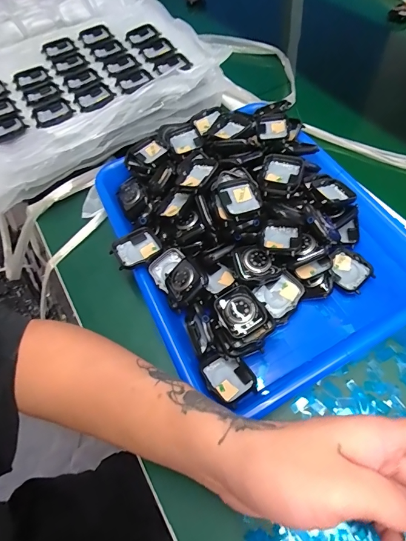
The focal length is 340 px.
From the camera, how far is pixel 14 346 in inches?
11.32

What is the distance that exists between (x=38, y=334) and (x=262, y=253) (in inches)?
7.96

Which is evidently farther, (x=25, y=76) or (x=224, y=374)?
(x=25, y=76)

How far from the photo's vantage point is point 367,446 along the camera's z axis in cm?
17.8

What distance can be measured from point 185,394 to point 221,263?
0.147 m

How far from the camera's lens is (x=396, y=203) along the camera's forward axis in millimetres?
414

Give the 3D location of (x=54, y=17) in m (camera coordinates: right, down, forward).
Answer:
(-0.240, -0.414, 0.569)

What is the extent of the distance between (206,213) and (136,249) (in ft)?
0.266

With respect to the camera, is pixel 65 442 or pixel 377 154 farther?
pixel 65 442

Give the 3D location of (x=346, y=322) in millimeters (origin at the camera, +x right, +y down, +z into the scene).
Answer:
(133, 47, 307)

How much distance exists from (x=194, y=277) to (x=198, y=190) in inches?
3.58

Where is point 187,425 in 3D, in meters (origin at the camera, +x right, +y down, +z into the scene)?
(-0.008, 0.093, 0.212)

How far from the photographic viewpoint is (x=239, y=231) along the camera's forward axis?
32.4 cm

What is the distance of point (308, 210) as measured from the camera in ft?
1.023

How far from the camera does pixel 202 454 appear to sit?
0.671 feet

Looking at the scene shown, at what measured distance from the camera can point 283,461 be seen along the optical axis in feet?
0.583

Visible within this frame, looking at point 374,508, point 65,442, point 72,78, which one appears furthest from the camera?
point 65,442

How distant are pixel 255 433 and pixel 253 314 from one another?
112mm

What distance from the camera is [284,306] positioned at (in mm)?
316

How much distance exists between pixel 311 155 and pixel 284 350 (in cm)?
21.6

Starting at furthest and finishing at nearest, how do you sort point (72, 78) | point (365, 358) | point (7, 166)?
1. point (72, 78)
2. point (7, 166)
3. point (365, 358)

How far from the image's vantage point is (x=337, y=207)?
33.5 cm
